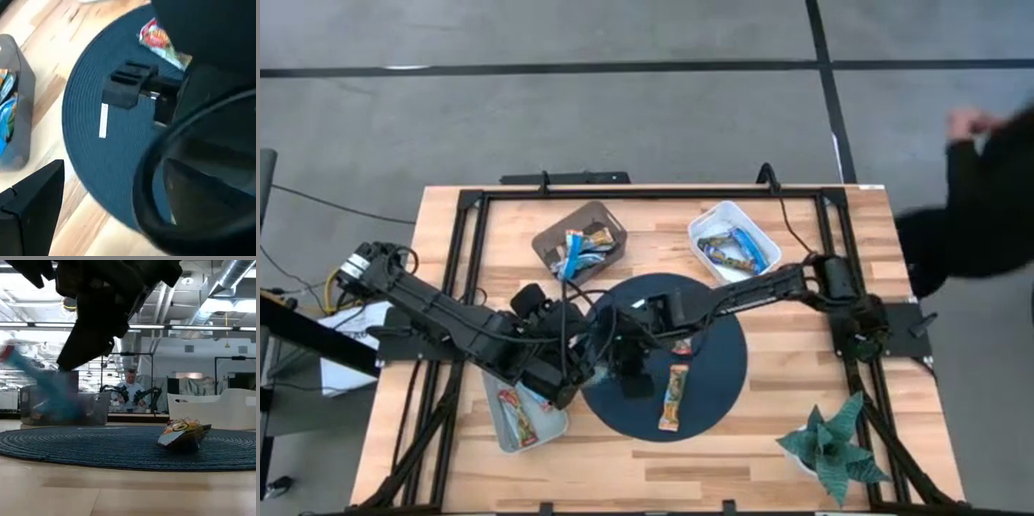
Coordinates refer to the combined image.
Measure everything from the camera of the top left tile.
Measured at the fingertips, my distance to the thin white stick at x=103, y=119 is 0.242 m.
